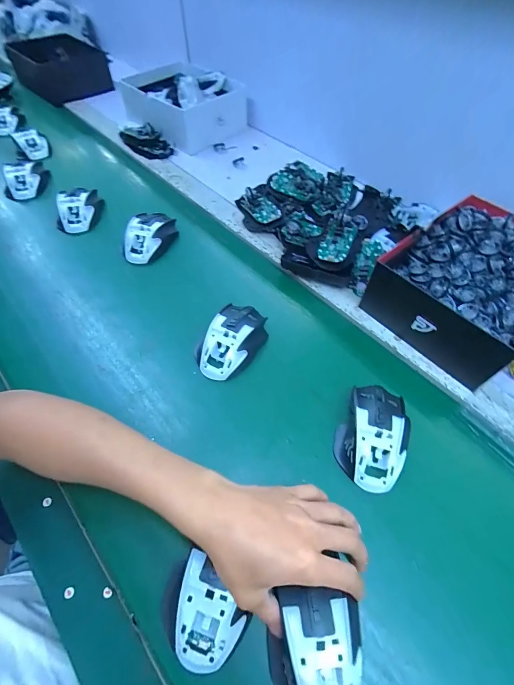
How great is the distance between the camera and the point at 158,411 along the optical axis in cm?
38.9

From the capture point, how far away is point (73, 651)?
0.273 meters

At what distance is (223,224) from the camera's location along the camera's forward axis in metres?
0.580

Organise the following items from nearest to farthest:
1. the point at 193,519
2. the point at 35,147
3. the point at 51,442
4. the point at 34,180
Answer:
1. the point at 193,519
2. the point at 51,442
3. the point at 34,180
4. the point at 35,147

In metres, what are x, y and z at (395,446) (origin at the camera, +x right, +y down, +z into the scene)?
(0.144, 0.109, 0.336)

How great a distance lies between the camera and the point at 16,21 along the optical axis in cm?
95.2

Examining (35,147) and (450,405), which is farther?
(35,147)

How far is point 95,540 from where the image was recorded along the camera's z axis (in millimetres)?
317

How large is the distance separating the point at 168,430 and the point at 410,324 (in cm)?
33.3

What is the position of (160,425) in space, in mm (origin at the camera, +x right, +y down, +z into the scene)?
(-113, 97, 380)

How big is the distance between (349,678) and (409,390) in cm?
28.9

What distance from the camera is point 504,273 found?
452 mm

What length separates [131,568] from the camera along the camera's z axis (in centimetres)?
30.4

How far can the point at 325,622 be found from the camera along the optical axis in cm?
25.4

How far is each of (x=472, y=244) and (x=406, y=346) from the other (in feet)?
0.631

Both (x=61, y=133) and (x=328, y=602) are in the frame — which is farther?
(x=61, y=133)

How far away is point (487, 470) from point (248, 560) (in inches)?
11.18

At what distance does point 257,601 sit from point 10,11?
1525 mm

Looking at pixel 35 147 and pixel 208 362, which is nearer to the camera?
pixel 208 362

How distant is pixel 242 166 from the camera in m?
0.691

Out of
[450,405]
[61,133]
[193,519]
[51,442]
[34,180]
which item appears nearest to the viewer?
[193,519]

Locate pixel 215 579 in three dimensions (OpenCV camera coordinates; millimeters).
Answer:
(-34, 196, 266)

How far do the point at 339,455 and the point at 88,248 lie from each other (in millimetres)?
516
